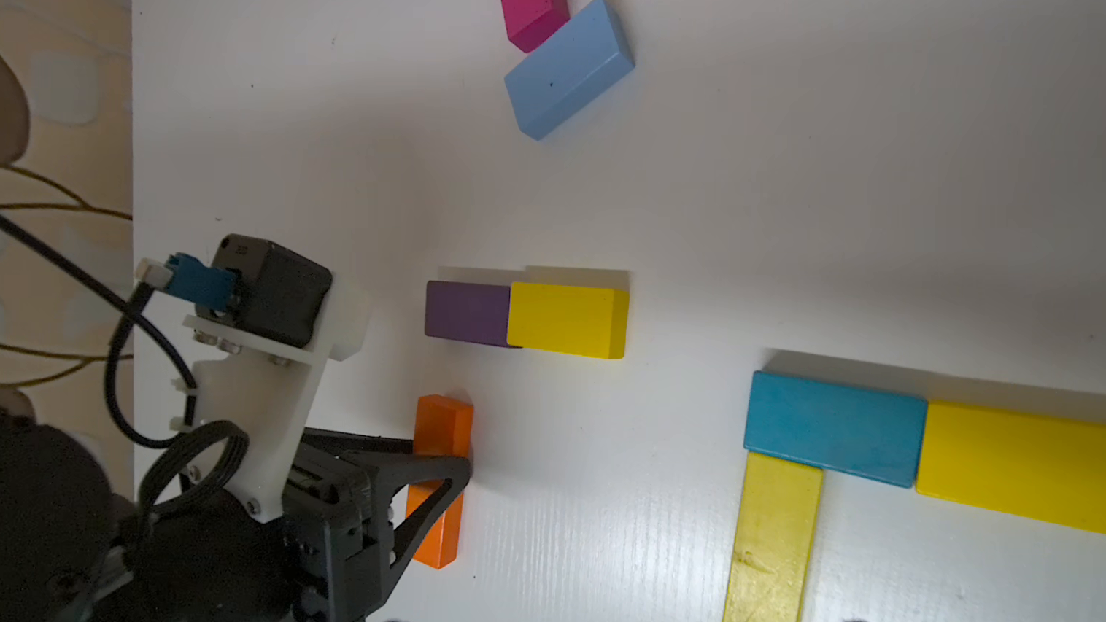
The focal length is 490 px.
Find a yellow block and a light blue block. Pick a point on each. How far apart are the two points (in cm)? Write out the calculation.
Yellow block: at (1066, 472), depth: about 14.9 cm
Light blue block: at (579, 62), depth: about 22.0 cm
Gap across the image: about 22.1 cm
Depth gap = 22.0 - 14.9 = 7.1 cm
Distance = sqrt(gap across the image^2 + depth gap^2) = sqrt(22.1^2 + 7.1^2) = 23.2 cm
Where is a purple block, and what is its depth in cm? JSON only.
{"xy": [468, 308], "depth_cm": 25.8}
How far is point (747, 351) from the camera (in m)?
0.203
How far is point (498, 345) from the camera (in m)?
0.250
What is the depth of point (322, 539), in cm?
20.2
